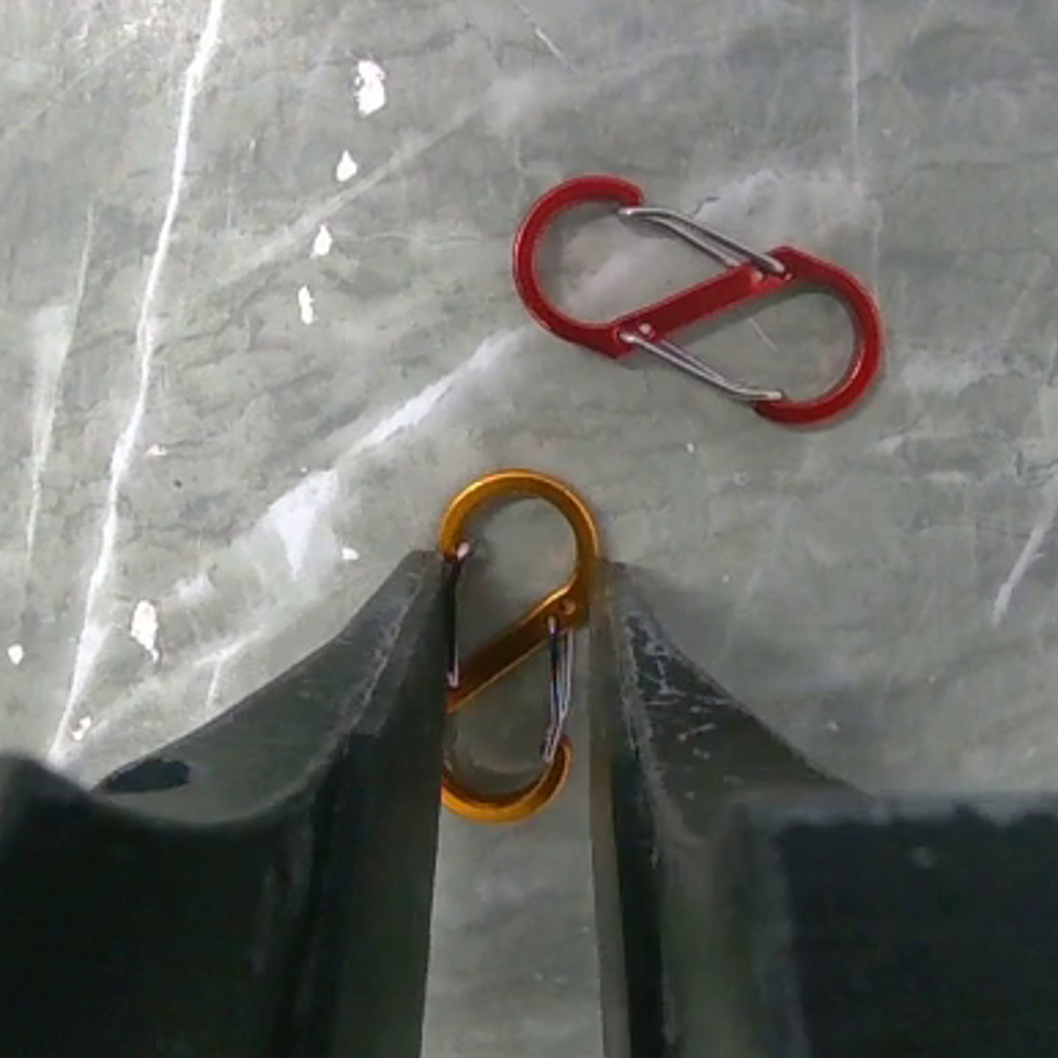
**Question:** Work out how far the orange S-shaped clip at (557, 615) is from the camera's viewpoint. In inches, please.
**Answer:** About 6 in

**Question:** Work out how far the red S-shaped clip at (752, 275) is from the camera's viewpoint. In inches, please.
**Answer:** About 6 in

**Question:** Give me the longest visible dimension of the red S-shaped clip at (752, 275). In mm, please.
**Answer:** About 51 mm

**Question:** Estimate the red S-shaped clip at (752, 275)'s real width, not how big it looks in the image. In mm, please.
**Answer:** About 19 mm

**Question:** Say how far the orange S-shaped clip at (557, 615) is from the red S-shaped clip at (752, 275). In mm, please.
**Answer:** About 55 mm

